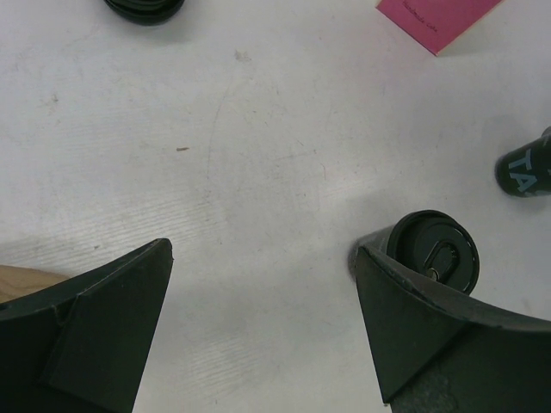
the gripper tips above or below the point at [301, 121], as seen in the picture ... below
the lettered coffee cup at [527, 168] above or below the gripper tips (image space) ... above
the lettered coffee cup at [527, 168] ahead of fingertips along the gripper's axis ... 8.9 in
